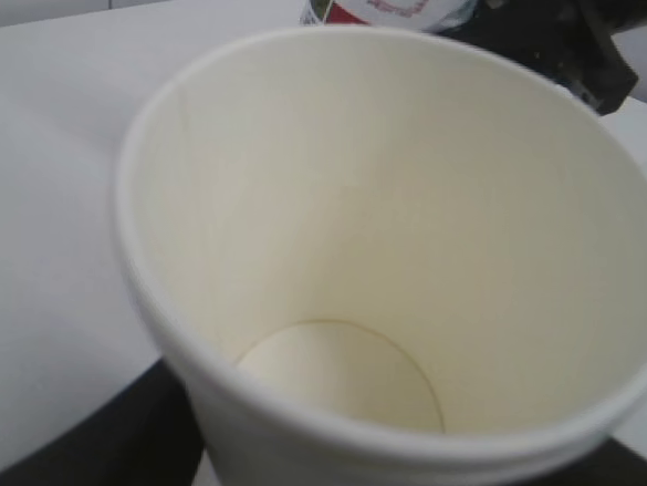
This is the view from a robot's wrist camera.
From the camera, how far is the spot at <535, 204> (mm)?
The depth is 92 mm.

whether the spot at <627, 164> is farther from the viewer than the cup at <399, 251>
no

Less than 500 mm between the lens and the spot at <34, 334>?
yes

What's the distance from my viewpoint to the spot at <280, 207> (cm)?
Roughly 11.0 cm.

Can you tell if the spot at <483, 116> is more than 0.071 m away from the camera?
yes

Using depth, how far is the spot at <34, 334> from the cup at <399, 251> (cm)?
I get 16.2 cm.

